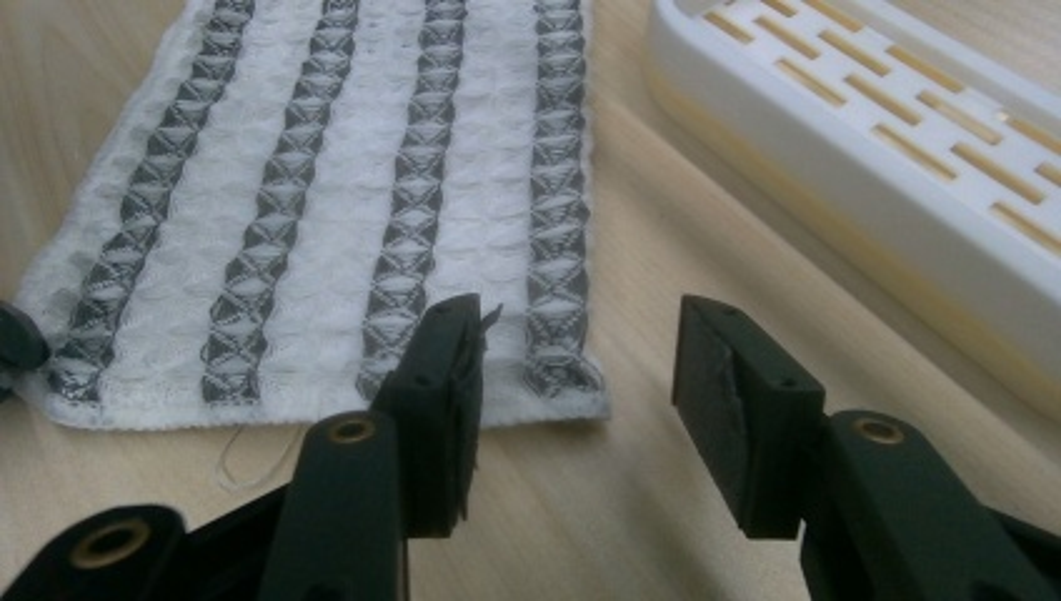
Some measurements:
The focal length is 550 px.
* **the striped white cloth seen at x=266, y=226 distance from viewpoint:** 5 in
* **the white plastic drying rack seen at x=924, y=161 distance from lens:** 5 in
